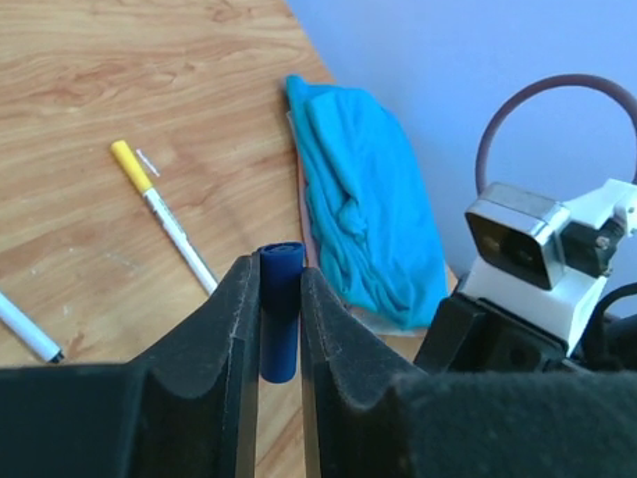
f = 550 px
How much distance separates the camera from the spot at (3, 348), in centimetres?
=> approx. 28.2 cm
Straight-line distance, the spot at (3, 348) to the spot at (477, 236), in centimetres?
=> approx. 25.3 cm
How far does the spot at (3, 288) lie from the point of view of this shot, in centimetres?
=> approx. 29.3 cm
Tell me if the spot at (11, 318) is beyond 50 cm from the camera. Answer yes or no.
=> no
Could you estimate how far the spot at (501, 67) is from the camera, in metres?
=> approx. 0.679 m
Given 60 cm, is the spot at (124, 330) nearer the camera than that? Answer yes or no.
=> yes
